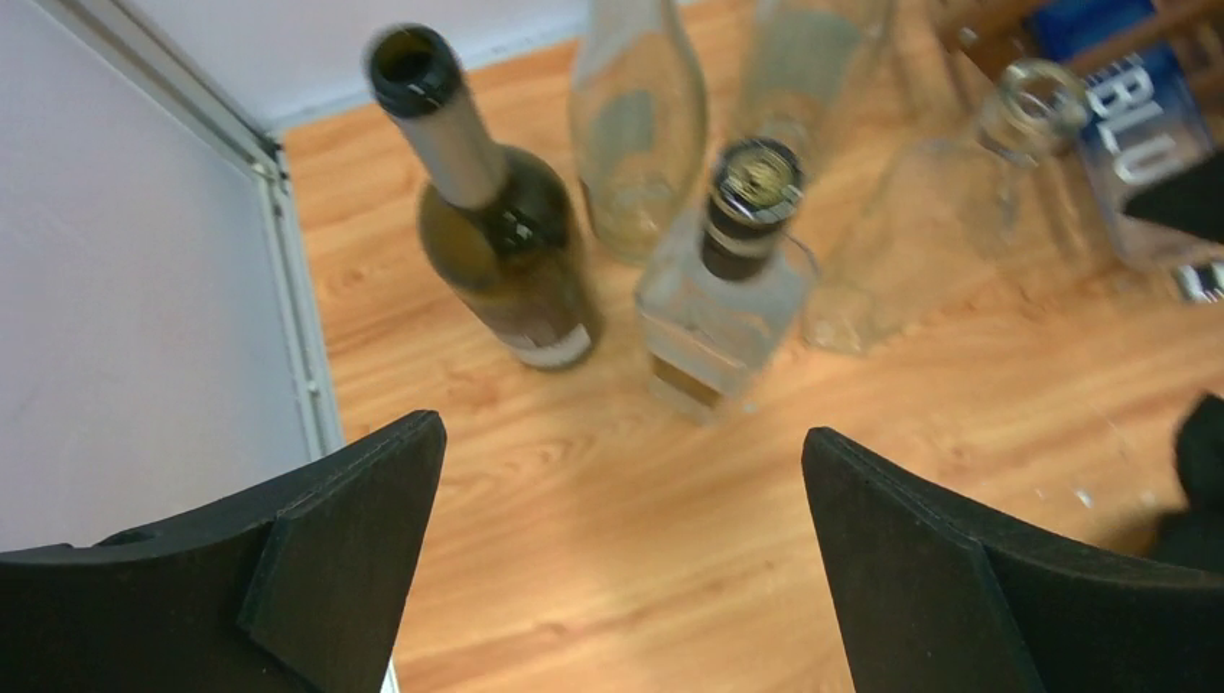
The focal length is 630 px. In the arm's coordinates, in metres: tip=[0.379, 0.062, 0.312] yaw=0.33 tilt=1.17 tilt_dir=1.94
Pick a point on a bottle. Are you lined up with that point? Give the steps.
Bottle: at (498, 224)
Spot straight below the gripper: (659, 503)
Offset right in the image ≈ -0.061 m
Offset up in the image ≈ 0.101 m
Image right, in the arm's axes = (cos(yaw), sin(yaw)) = (cos(0.33), sin(0.33)) = (0.946, 0.324)
Image up, in the arm's axes = (-sin(yaw), cos(yaw)) = (-0.324, 0.946)
Move = offset right × image right + offset up × image up = -0.061 × (0.946, 0.324) + 0.101 × (-0.324, 0.946) = (-0.090, 0.076) m
Goal = tip + move = (0.379, 0.062) + (-0.090, 0.076) = (0.289, 0.138) m
Distance to move = √((-0.090)² + 0.076²) = 0.118 m
Lined up (within 0.02 m)? 0.118 ≥ 0.02, so no
